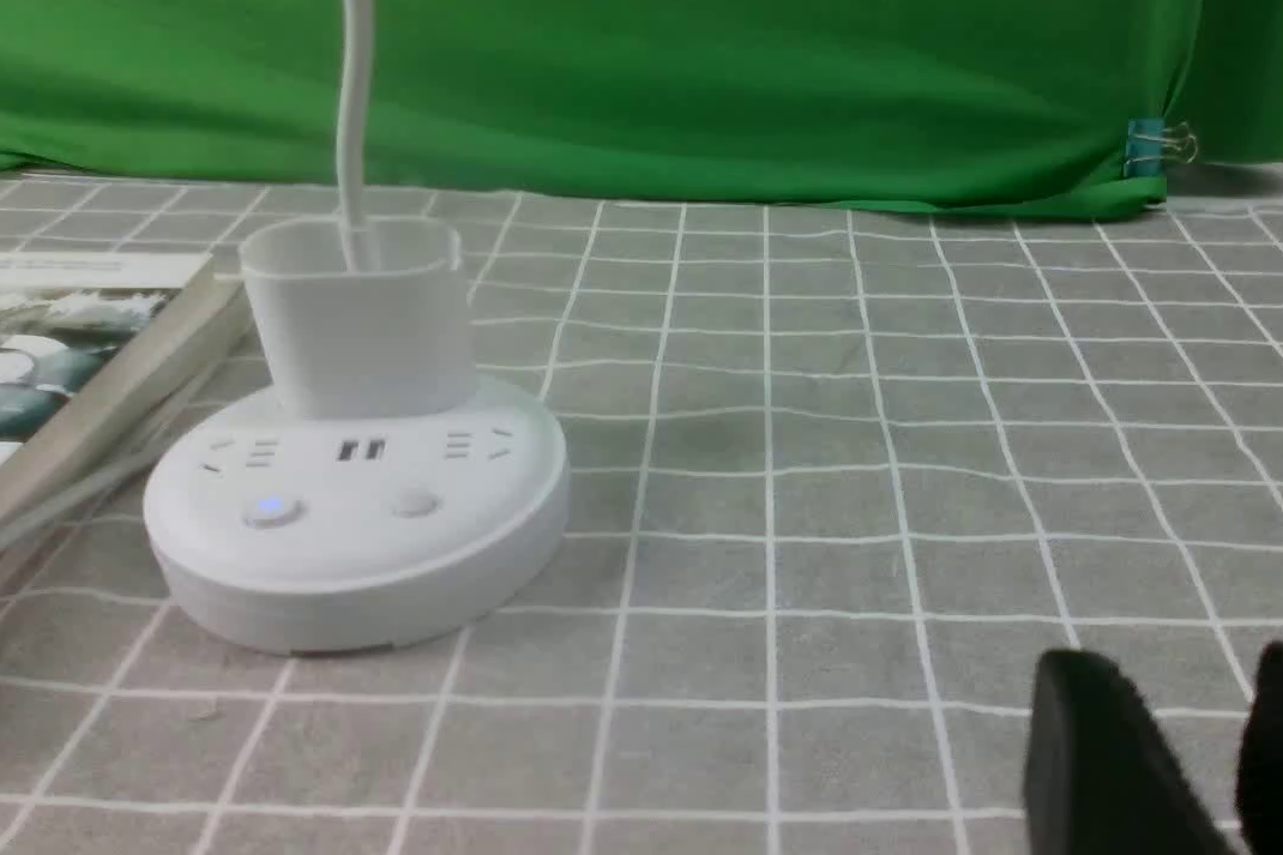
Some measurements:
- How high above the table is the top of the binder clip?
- 0.05 m
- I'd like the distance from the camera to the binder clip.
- 0.61 m
